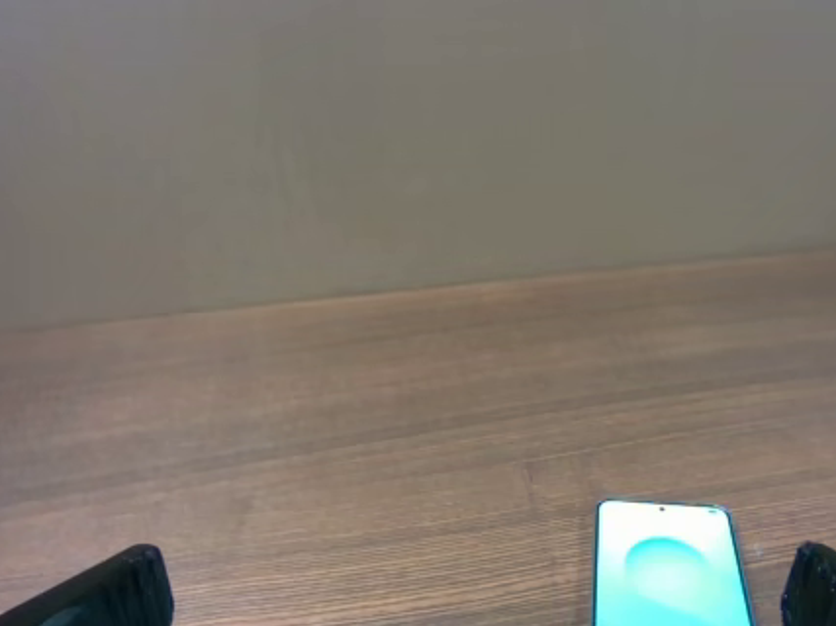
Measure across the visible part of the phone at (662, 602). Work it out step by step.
Real span ≈ 6.9 cm
Opposite edges: (594, 602), (748, 602)
Span in pixels = 748 − 594 = 154 px
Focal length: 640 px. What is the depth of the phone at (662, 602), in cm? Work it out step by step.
Depth = focal length × real span / span in pixels = 640 × 6.9 / 154 = 28.7 cm
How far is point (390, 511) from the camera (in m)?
0.359
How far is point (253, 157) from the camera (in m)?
0.557
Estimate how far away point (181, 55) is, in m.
0.511
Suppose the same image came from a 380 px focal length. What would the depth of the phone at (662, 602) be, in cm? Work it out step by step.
Depth = focal length × real span / span in pixels = 380 × 6.9 / 154 = 17.0 cm
